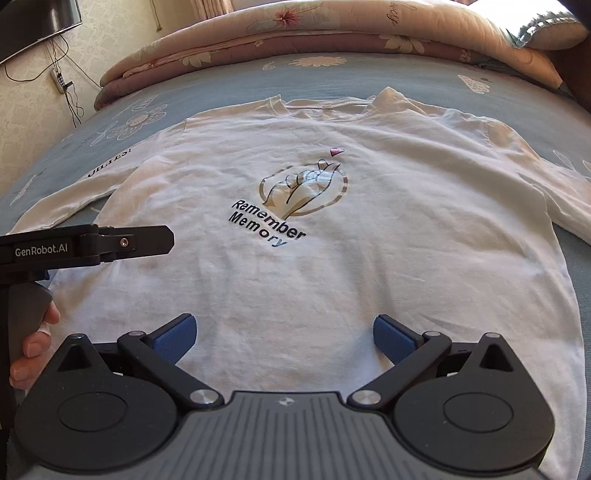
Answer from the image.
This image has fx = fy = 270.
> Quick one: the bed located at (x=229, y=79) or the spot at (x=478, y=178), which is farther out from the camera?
bed located at (x=229, y=79)
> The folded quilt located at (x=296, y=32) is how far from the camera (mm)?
672
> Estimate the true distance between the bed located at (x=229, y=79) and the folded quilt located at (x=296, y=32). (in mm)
325
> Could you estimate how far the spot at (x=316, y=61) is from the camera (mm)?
586
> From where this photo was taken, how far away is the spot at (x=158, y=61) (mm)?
850
